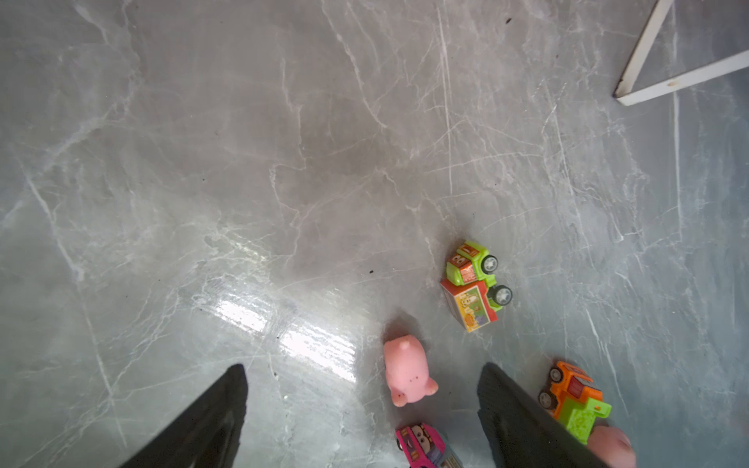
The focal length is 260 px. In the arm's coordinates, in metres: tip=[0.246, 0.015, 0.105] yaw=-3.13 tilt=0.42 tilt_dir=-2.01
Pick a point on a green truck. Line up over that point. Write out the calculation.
Green truck: pixel (474, 283)
Spot straight below the gripper: (336, 292)
Gap right in the picture ≈ 0.091 m
Gap up in the picture ≈ 0.008 m
Picture right, in the arm's axes = (cos(yaw), sin(yaw)) = (cos(-3.13), sin(-3.13)) = (-1.000, -0.012)
Picture up, in the arm's axes = (-sin(yaw), cos(yaw)) = (0.012, -1.000)
Move = gap right × picture right + gap up × picture up = 0.091 × (-1.000, -0.012) + 0.008 × (0.012, -1.000) = (-0.091, -0.009) m
New position = tip + move = (0.246, 0.015) + (-0.091, -0.009) = (0.155, 0.006) m
Distance to move = √((-0.091)² + (-0.009)²) = 0.091 m
Lined up already (within 0.02 m)? 0.091 ≥ 0.02, so no
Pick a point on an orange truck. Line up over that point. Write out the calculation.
Orange truck: pixel (575, 400)
Spot straight below the gripper: (336, 292)
Gap right in the picture ≈ 0.186 m
Gap up in the picture ≈ -0.087 m
Picture right, in the arm's axes = (cos(yaw), sin(yaw)) = (cos(-3.13), sin(-3.13)) = (-1.000, -0.012)
Picture up, in the arm's axes = (-sin(yaw), cos(yaw)) = (0.012, -1.000)
Move = gap right × picture right + gap up × picture up = 0.186 × (-1.000, -0.012) + (-0.087) × (0.012, -1.000) = (-0.187, 0.085) m
New position = tip + move = (0.246, 0.015) + (-0.187, 0.085) = (0.059, 0.100) m
Distance to move = √((-0.187)² + 0.085²) = 0.205 m
Lined up already (within 0.02 m)? 0.205 ≥ 0.02, so no
